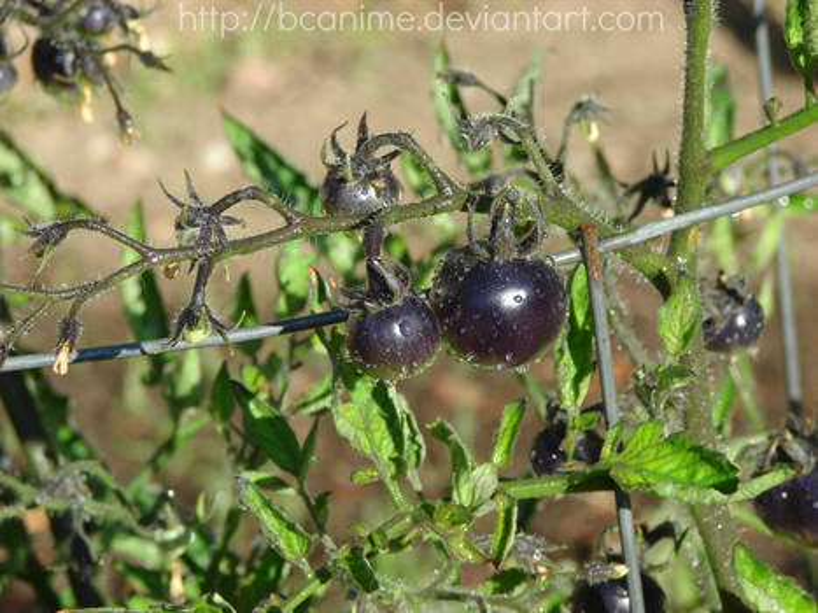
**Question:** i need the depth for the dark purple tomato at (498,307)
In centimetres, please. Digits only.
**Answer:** 28.6

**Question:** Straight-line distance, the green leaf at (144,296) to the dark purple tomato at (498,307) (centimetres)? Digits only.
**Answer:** 13.1

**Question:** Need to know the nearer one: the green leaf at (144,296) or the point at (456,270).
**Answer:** point at (456,270)

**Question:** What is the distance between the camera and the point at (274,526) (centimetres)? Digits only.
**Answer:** 30.3

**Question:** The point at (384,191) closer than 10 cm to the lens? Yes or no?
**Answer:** no

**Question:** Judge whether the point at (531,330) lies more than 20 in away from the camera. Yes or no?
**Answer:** no

